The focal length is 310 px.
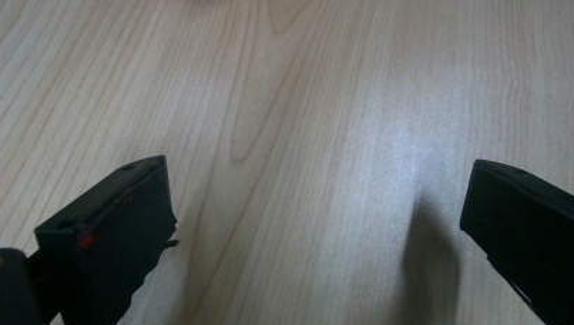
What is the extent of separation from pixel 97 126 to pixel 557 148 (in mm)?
171

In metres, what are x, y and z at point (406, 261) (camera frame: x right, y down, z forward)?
(0.039, 0.032, 0.100)

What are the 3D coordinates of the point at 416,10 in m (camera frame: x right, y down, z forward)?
(0.057, -0.067, 0.134)

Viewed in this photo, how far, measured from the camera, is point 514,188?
71 millimetres

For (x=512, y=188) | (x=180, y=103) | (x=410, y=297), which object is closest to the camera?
(x=512, y=188)

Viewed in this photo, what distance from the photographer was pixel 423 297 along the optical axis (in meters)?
0.10

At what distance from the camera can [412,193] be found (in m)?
0.11

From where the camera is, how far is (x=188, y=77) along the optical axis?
4.79 inches

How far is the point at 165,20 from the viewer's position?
131 millimetres

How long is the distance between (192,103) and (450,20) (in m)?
0.12

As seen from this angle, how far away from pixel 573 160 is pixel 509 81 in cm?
3.7

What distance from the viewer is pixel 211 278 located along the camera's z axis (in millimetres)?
98

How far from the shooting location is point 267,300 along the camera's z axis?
0.315 ft

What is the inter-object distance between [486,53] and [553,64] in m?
0.03

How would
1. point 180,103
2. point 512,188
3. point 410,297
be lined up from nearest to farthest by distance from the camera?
point 512,188 → point 410,297 → point 180,103

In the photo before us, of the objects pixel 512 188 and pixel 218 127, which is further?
pixel 218 127

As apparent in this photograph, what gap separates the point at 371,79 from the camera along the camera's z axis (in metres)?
0.12

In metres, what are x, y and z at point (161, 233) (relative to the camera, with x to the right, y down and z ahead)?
(-0.032, 0.018, 0.079)

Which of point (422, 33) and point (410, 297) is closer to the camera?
point (410, 297)

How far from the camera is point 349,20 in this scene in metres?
0.13

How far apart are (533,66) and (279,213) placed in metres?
0.12

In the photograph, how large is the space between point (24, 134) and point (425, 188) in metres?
0.15

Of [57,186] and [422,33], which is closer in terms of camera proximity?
[57,186]
